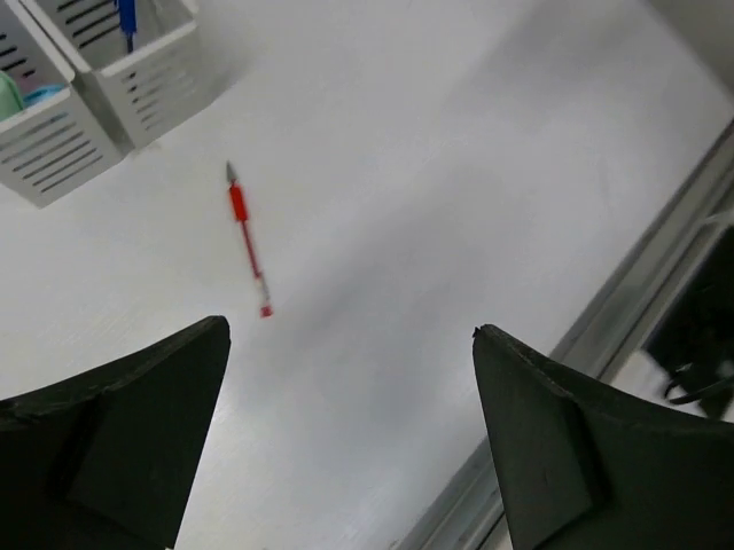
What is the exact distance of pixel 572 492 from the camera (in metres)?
0.076

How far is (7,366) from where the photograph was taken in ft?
1.067

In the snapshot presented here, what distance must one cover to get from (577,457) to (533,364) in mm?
29

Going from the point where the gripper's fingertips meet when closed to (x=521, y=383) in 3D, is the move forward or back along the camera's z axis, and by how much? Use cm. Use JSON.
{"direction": "back", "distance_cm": 4.8}

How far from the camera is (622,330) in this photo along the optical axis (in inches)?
17.91

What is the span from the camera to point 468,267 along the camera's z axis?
42.3 cm

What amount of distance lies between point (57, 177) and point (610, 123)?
530mm

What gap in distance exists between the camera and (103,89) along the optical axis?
287mm

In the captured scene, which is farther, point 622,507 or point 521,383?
point 521,383

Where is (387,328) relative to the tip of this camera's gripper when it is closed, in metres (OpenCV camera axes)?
(0.024, 0.026, 0.246)

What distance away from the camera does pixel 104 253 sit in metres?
0.353

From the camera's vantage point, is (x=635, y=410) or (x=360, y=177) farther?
(x=360, y=177)

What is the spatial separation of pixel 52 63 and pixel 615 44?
0.551m

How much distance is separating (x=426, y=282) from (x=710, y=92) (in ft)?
1.445

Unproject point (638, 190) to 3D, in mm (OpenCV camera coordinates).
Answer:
(294, -96, 484)

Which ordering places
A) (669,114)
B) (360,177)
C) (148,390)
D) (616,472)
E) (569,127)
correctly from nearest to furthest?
(616,472) → (148,390) → (360,177) → (569,127) → (669,114)

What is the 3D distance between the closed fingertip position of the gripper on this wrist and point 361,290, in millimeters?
247

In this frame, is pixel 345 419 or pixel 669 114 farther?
pixel 669 114

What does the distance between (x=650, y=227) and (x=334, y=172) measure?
0.346m

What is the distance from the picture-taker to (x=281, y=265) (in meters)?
0.383

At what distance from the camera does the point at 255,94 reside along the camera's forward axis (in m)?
0.404

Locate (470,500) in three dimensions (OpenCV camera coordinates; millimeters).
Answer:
(90, 193, 391)

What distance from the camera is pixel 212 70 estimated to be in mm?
399

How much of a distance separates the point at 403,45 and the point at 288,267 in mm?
254

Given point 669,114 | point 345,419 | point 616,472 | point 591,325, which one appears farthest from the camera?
point 669,114

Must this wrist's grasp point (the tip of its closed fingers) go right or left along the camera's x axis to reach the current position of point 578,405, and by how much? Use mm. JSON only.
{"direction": "right", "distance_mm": 43}

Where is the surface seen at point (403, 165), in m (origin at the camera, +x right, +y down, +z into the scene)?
(0.034, -0.107, 0.425)
